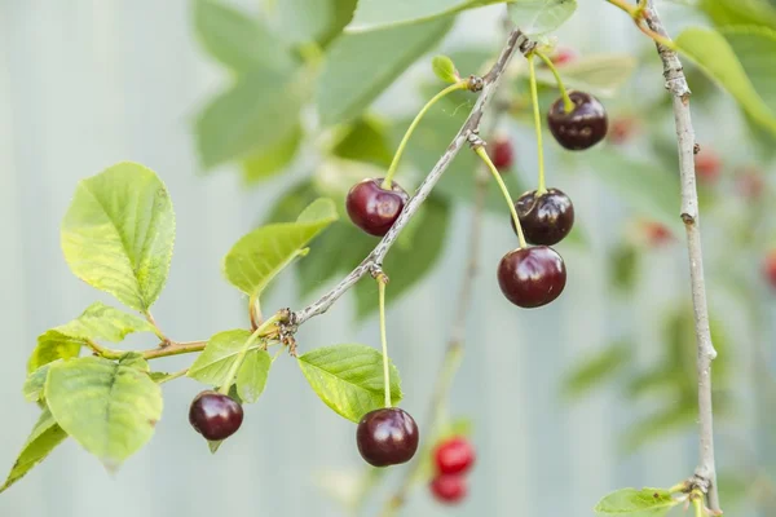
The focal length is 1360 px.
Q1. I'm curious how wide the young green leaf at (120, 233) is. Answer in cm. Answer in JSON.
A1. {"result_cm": 2.9}

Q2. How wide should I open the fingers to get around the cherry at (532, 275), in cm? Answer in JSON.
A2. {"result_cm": 1.7}

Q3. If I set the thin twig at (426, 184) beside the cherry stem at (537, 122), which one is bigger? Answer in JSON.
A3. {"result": "thin twig"}

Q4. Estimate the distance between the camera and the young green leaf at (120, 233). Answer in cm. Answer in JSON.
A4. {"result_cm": 36.0}

